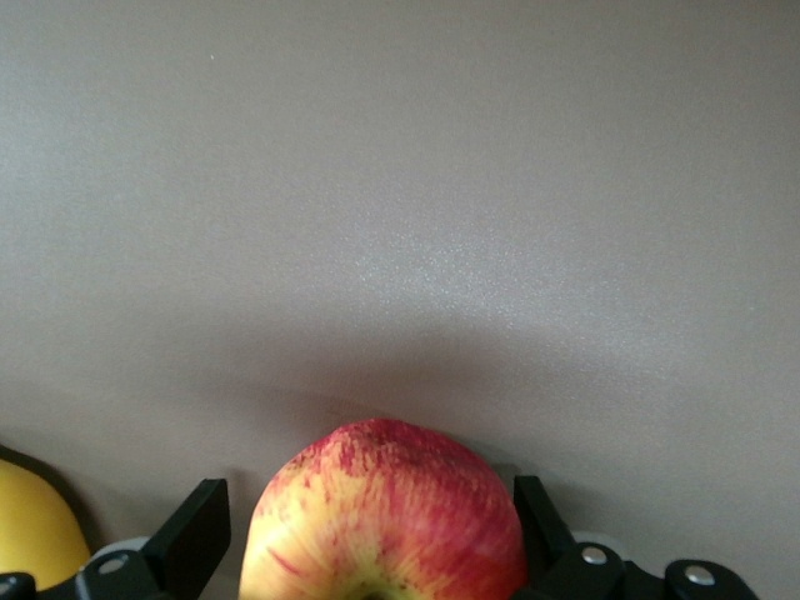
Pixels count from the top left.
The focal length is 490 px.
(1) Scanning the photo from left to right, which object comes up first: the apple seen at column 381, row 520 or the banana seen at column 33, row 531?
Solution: the banana
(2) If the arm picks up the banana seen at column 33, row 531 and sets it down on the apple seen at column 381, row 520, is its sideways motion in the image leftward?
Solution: no
